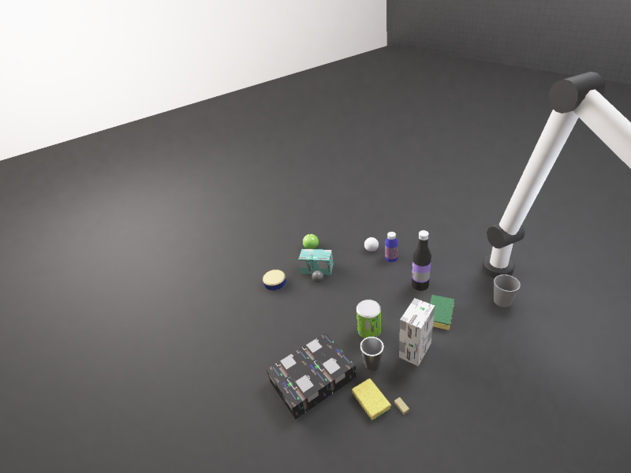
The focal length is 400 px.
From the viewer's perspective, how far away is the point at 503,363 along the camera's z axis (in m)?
1.14

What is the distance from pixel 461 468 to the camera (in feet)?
3.06

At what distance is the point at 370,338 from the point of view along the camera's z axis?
115.8 cm

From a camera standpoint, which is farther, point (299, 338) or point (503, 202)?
point (503, 202)

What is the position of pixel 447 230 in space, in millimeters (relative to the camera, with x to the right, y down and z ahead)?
(551, -25, 1654)

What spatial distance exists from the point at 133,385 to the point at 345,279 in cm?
77.9

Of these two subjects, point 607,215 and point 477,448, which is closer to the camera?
point 477,448

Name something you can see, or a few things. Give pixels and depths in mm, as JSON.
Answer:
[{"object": "sponge", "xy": [371, 400], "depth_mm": 1066}, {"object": "bottle", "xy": [391, 247], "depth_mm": 1492}, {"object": "can", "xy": [274, 280], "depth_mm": 1473}, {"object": "box", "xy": [416, 331], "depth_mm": 1078}]

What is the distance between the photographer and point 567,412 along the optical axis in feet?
3.31

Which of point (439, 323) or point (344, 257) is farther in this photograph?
point (344, 257)

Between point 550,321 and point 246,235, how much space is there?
120.8cm

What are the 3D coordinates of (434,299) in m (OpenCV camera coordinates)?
(0.397, 0.211, 1.318)

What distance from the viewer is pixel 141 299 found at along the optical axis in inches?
59.73

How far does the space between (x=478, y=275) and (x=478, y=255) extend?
4.59 inches

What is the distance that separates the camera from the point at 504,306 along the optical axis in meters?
1.30

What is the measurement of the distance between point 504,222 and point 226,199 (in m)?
1.33

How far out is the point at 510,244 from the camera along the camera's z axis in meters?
1.33

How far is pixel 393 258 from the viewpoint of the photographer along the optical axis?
152.6cm
